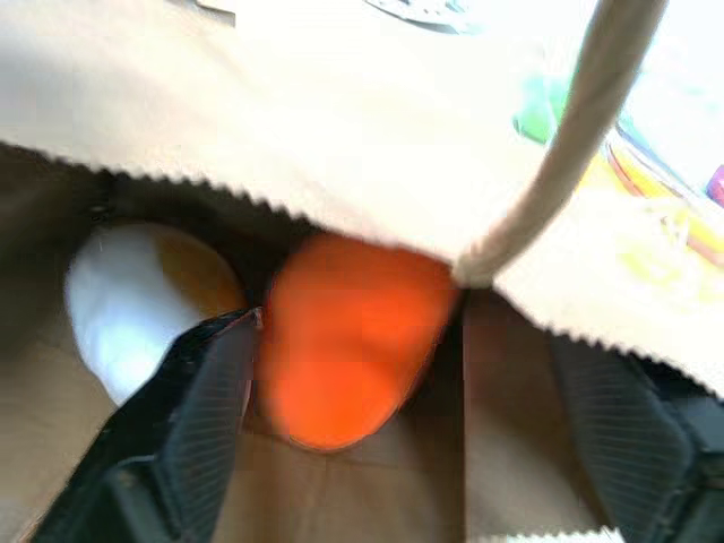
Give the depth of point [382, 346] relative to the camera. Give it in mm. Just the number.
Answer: 106
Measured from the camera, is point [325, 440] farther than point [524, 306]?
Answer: Yep
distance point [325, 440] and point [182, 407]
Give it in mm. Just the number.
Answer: 64
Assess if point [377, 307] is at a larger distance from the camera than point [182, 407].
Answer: Yep
